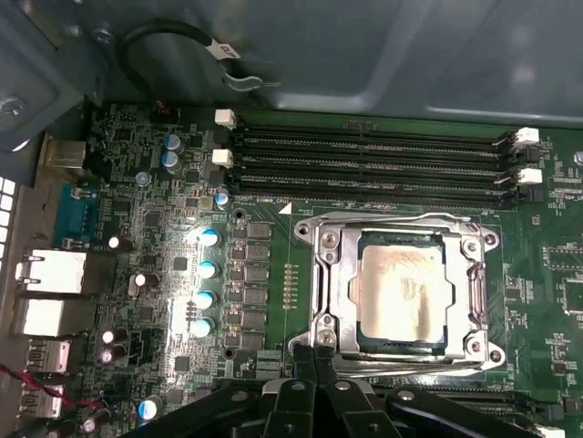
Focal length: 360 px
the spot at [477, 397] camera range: 6.5 inches
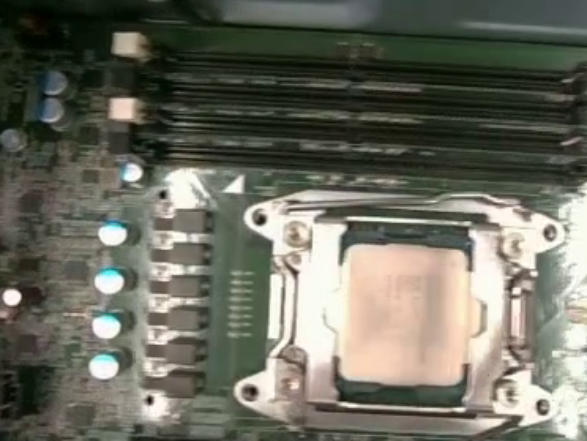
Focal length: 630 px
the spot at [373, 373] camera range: 7.5 inches
